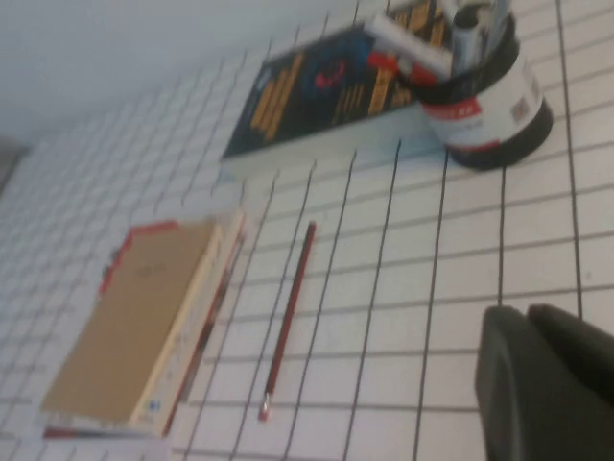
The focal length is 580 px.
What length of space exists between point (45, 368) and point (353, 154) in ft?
1.38

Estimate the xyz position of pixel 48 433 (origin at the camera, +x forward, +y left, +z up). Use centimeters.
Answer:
(58.1, 24.9, -19.5)

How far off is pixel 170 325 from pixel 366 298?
184mm

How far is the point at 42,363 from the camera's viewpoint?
0.67m

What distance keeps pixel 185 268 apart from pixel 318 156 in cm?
17.5

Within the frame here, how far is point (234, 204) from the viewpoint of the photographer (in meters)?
0.64

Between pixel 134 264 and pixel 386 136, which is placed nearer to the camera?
pixel 386 136

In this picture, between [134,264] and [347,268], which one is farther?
[134,264]

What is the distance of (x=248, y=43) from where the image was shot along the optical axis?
845mm

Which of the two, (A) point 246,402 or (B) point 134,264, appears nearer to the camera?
(A) point 246,402

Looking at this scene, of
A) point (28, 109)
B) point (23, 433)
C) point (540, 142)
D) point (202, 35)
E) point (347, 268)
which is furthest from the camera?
point (28, 109)

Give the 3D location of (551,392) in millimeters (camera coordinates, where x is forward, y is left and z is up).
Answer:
(81, -35, -21)

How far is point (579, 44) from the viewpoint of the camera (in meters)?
0.49

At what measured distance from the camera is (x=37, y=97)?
104.3 cm

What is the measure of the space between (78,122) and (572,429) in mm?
1138

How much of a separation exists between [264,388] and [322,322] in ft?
0.23

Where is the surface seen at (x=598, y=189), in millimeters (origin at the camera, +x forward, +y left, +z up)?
(392, -200, 32)

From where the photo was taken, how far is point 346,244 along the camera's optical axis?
49.9cm

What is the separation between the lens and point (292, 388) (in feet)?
1.44

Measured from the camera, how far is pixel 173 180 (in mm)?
755

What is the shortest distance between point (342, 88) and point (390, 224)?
0.592 ft

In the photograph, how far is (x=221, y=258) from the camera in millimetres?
566

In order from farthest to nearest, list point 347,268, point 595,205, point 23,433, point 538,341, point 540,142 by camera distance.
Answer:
point 23,433
point 347,268
point 540,142
point 595,205
point 538,341
